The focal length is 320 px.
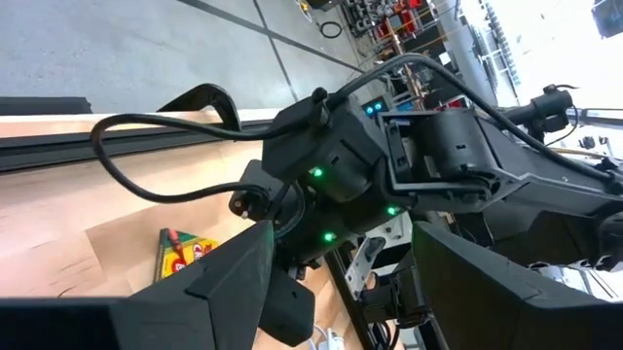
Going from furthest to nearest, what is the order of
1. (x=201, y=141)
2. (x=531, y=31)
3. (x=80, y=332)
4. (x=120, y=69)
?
(x=531, y=31), (x=120, y=69), (x=201, y=141), (x=80, y=332)

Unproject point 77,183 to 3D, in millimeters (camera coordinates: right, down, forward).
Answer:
(-189, 4, 249)

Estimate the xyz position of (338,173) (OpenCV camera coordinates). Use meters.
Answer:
(0.016, -0.003, 0.205)

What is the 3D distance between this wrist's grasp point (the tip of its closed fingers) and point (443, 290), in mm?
37

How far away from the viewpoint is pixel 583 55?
11.405 ft

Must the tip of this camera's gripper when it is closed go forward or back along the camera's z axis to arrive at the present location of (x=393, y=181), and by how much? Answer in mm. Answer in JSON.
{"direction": "forward", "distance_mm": 102}

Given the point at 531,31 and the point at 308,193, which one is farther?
the point at 531,31

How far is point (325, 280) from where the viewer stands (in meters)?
0.532

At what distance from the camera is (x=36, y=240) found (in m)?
0.214

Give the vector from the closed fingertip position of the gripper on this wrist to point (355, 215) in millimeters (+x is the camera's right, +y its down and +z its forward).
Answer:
(22, 10, 138)

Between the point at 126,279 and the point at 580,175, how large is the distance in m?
0.401

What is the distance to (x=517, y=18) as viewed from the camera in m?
4.057

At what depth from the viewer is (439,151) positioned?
22.3cm

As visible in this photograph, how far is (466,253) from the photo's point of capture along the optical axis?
0.258 feet

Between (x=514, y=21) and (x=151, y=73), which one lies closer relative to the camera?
(x=151, y=73)

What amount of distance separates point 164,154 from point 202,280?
304mm

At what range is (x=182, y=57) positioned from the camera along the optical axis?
1662mm

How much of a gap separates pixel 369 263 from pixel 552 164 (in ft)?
1.456

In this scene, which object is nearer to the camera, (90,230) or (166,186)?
(90,230)

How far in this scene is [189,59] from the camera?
1.714 metres

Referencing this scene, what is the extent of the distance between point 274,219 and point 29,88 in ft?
3.864

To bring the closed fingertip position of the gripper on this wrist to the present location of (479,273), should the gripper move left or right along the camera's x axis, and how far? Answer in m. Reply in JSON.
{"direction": "right", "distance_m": 0.027}

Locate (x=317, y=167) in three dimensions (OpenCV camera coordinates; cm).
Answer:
(0.2, -0.6, 19.8)

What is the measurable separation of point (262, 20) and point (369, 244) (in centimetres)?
255.7

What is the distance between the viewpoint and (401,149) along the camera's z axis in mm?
224

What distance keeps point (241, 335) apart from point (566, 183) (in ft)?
0.967

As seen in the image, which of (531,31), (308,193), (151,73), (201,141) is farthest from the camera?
(531,31)
